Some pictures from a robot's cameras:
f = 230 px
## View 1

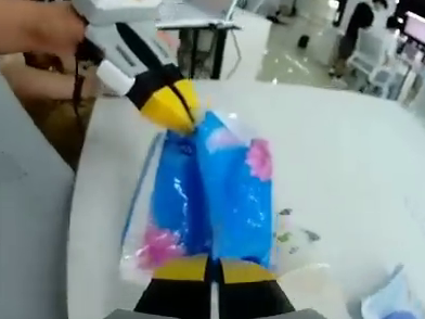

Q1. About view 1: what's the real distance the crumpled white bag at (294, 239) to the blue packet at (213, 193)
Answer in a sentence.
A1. The distance separating the crumpled white bag at (294, 239) and the blue packet at (213, 193) is roughly 10.1 cm.

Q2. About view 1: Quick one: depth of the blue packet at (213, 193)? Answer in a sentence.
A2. The z-distance from the camera to the blue packet at (213, 193) is 14.9 cm.

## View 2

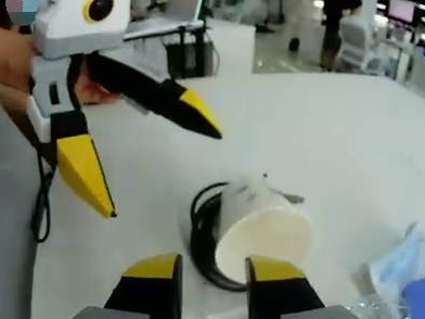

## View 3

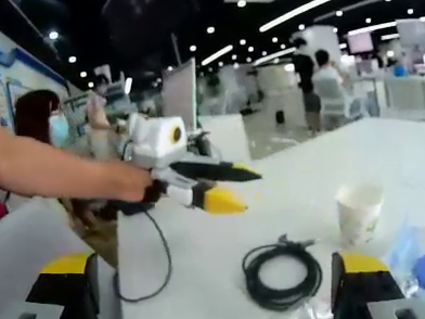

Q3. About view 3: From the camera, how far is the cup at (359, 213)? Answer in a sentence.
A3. The cup at (359, 213) lies at roughly 24.4 cm from the camera.

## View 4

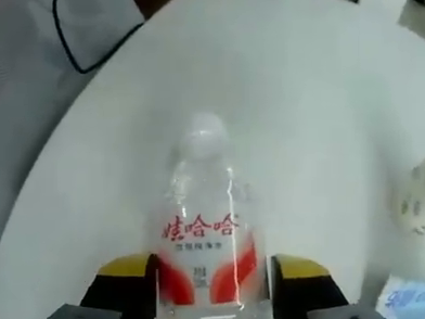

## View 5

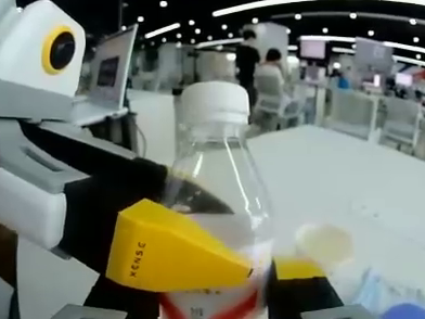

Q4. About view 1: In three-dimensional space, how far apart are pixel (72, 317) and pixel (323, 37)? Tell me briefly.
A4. Straight-line distance, pixel (72, 317) to pixel (323, 37): 490.1 cm.

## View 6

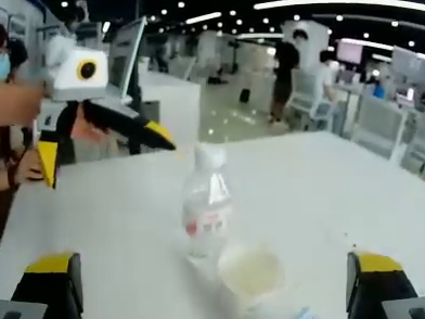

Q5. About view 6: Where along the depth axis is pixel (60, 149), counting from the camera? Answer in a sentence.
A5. As far as I can tell, pixel (60, 149) is 18.7 cm from the camera.

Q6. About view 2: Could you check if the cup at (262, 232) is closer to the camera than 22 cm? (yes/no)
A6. Yes

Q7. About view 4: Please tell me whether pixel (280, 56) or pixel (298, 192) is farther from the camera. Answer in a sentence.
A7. In terms of distance to the camera, between pixel (280, 56) and pixel (298, 192) the larger belongs to pixel (280, 56).

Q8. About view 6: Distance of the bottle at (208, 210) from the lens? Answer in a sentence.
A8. As far as I can tell, the bottle at (208, 210) is 25.7 cm from the camera.

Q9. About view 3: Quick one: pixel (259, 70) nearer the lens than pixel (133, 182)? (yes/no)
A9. No

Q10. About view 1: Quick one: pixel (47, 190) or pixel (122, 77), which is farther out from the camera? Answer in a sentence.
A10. Out of pixel (122, 77) and pixel (47, 190), the one further from the camera is pixel (47, 190).

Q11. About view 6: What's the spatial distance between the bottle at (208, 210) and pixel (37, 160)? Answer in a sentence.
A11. As the crow flies, the bottle at (208, 210) to pixel (37, 160) is 46.4 cm.

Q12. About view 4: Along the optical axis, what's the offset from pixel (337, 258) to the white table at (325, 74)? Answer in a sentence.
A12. Subtracting the depth of pixel (337, 258) from that of the white table at (325, 74) gives 9.2 cm.

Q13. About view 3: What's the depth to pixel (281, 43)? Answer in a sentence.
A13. From the lens, pixel (281, 43) is about 466.4 cm away.

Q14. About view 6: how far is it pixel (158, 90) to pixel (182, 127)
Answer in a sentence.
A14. Pixel (182, 127) lies at a distance from pixel (158, 90) of about 41.5 cm.

